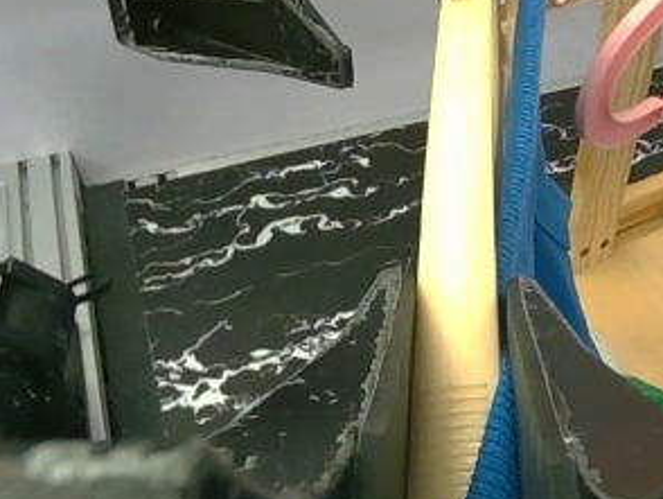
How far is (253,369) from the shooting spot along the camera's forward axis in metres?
0.740

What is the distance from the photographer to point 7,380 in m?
0.608

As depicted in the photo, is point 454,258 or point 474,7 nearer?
point 454,258

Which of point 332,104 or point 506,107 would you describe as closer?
point 506,107

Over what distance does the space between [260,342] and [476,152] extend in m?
0.621

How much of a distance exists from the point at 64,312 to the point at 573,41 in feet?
2.053

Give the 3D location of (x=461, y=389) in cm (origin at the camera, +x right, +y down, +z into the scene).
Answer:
(1.8, 1.9, 12.4)

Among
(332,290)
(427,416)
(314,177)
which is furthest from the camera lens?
(314,177)

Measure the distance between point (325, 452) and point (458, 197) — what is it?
73 mm

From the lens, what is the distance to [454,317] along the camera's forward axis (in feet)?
0.431

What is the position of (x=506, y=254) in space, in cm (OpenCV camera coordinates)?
(2.9, 0.1, 14.7)

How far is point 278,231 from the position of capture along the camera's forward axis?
840 mm

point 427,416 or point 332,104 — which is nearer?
point 427,416

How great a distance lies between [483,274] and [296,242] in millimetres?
693

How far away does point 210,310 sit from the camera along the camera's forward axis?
2.577 feet

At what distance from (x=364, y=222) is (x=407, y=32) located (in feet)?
0.715

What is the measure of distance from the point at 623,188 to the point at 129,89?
484 millimetres

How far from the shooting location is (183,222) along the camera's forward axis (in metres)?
0.856

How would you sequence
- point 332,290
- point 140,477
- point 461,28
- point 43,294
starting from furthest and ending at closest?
point 332,290 → point 43,294 → point 461,28 → point 140,477

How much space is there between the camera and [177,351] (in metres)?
0.760

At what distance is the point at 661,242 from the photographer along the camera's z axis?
78.4 centimetres

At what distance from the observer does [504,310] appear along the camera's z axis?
138 millimetres

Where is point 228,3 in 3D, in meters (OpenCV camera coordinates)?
(-0.033, -0.079, 0.288)
